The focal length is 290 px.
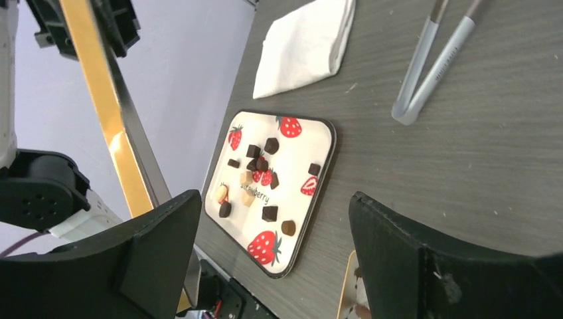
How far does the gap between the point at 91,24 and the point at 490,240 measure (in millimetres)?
354

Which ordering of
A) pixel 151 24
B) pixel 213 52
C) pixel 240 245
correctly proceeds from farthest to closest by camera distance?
1. pixel 213 52
2. pixel 151 24
3. pixel 240 245

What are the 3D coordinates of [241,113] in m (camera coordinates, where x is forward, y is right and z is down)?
(0.694, -0.088, -0.118)

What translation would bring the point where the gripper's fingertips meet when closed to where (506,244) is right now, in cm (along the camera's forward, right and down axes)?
(10.4, 20.7, 5.4)

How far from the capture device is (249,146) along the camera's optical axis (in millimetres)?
605

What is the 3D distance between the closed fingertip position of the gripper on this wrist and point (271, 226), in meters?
0.368

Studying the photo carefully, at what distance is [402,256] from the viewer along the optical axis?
3.41 inches

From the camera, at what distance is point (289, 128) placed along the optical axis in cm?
54.1

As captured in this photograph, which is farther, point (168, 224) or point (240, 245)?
point (240, 245)

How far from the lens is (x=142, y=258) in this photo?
0.089m

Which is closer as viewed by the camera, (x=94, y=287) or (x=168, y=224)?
(x=94, y=287)

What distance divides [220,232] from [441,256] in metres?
0.616

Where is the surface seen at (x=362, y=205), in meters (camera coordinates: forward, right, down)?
(0.127, 0.037, 0.019)

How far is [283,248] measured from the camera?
468 mm

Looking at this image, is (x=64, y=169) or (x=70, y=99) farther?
(x=70, y=99)

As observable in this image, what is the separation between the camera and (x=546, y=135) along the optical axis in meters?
0.252

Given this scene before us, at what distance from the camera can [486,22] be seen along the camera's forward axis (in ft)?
1.035

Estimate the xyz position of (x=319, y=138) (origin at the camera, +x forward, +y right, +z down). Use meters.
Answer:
(0.469, 0.067, -0.040)

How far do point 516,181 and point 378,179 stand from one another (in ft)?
0.469

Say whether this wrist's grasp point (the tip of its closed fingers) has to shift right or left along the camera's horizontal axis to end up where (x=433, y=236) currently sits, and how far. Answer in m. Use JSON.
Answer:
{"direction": "right", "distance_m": 0.050}

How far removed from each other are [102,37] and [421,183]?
0.327m

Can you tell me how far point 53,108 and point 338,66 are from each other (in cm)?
62.7

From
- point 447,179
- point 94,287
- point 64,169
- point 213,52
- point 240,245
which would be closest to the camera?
point 94,287

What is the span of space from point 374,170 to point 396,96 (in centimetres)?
10.5

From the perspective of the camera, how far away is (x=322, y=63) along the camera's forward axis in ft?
1.574

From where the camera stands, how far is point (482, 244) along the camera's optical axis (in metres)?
0.267

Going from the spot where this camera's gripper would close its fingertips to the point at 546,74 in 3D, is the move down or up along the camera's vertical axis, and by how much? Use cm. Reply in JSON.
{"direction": "up", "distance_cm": 10.0}
